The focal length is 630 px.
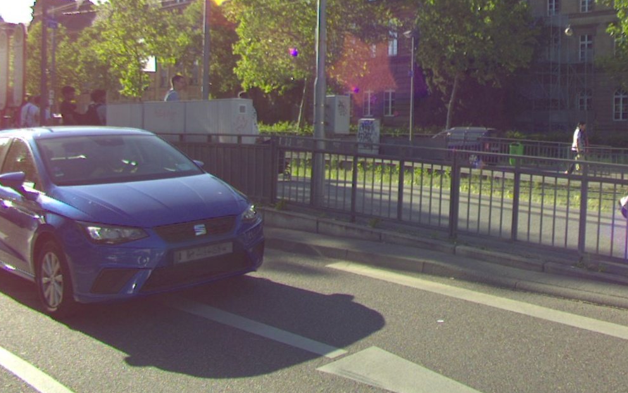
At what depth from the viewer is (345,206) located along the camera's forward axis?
29.8 feet

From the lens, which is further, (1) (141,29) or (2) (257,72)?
(2) (257,72)

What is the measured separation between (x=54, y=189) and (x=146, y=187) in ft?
2.36

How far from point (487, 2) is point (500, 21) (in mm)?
4671

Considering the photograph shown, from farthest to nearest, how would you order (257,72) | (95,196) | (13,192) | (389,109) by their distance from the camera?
1. (389,109)
2. (257,72)
3. (13,192)
4. (95,196)

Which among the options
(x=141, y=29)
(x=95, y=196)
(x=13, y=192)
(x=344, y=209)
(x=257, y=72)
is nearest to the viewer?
(x=95, y=196)

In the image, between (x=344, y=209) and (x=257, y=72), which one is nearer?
(x=344, y=209)

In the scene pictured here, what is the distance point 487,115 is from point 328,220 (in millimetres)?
37768

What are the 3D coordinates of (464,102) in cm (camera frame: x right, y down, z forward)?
(1087, -654, 4419)

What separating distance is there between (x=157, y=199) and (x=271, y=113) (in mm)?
58061

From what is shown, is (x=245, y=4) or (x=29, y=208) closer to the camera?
(x=29, y=208)

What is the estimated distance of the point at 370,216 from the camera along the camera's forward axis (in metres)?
7.99

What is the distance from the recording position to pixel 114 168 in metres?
7.41

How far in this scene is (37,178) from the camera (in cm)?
590

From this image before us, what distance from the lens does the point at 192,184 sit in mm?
6363

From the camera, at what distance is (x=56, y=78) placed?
63826 millimetres

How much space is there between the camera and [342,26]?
42250 millimetres

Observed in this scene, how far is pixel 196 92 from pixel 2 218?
63.7 m

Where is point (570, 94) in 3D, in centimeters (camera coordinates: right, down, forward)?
(2227, -847, 5182)

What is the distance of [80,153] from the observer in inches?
329

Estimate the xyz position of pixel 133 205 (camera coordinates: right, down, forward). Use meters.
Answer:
(-1.45, 0.05, 5.53)

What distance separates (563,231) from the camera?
7426mm

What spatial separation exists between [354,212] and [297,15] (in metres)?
31.7
